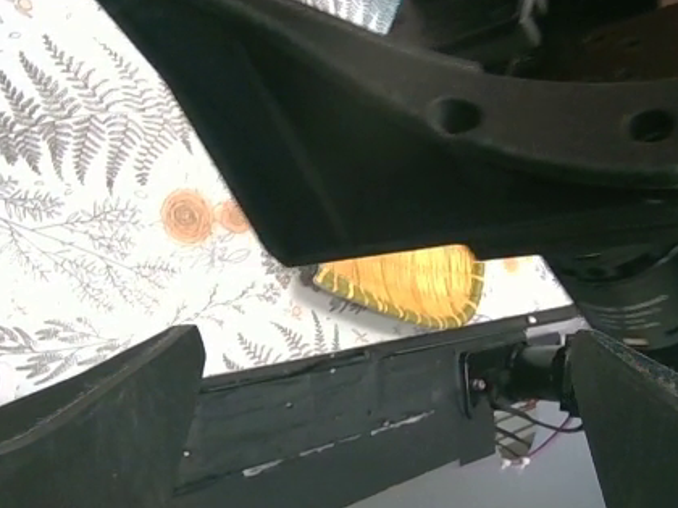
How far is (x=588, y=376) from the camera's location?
133 millimetres

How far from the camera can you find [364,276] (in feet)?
1.75

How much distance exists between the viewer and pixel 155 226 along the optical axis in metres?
0.44

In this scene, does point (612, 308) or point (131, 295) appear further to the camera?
point (131, 295)

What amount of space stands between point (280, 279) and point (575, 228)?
0.40 meters

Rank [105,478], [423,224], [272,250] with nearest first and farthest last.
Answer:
[105,478]
[423,224]
[272,250]

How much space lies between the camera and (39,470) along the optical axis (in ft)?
0.29

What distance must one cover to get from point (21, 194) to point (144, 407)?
310 millimetres

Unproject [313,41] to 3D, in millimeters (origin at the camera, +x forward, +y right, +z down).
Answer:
(118, -4, -39)

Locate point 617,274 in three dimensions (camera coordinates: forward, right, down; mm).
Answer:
(190, 87, 7)

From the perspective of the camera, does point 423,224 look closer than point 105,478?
No

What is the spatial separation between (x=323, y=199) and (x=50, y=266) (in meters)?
0.30

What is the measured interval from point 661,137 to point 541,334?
69.2 cm

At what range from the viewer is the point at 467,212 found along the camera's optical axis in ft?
0.41

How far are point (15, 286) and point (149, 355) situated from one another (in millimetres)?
294

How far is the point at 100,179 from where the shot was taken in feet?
1.36

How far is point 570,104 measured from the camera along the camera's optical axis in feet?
0.36

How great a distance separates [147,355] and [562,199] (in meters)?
0.08

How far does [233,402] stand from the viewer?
46.8cm

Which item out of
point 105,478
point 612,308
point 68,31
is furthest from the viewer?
point 68,31

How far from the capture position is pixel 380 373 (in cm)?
57.0

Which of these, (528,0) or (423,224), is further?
(528,0)

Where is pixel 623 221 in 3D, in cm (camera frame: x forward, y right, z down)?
(10.7, 5.0, -0.6)
